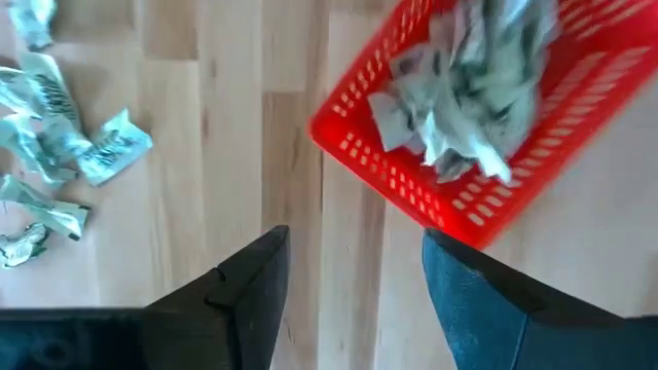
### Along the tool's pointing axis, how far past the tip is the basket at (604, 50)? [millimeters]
Around 104 millimeters.

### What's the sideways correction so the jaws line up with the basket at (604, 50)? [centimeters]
Right 14.3 centimeters.

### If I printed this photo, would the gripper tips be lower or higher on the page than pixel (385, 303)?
Higher.

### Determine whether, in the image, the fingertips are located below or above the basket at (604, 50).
Below.

